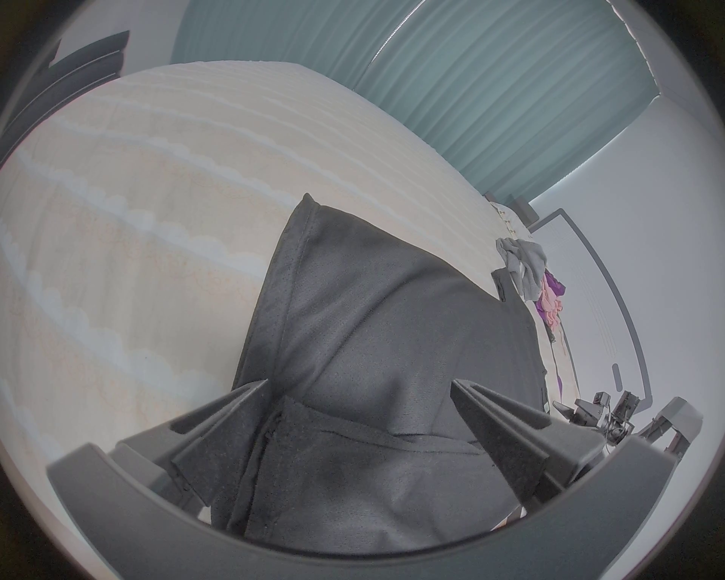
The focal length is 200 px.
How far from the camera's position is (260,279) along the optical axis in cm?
11.5

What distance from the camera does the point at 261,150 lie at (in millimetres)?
168

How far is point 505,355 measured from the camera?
0.826 feet

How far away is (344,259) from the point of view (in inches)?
5.86

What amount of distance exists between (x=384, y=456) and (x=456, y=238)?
1.177ft

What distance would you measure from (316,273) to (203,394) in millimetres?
98

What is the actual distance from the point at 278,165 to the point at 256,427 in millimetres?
219

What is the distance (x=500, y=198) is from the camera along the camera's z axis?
1.496 m

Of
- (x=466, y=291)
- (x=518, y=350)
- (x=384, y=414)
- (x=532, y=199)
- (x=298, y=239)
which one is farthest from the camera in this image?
(x=532, y=199)

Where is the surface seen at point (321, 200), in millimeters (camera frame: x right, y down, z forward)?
(-40, -88, 181)

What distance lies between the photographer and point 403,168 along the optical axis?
37.3cm

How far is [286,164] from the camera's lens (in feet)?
0.584

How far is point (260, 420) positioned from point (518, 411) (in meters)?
0.109

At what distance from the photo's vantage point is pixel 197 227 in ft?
0.339

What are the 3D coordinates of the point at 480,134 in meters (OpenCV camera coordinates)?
(0.865, -1.144, 1.063)

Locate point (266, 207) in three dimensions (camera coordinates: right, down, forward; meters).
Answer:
(-0.078, -0.067, 0.142)

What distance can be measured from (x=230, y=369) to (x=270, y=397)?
2.5 cm

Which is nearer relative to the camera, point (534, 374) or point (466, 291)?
point (466, 291)

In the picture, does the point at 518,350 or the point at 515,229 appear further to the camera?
the point at 515,229

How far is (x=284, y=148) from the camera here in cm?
19.0

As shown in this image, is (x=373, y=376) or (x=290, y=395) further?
(x=373, y=376)

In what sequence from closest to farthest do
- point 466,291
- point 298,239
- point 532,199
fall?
point 298,239 < point 466,291 < point 532,199
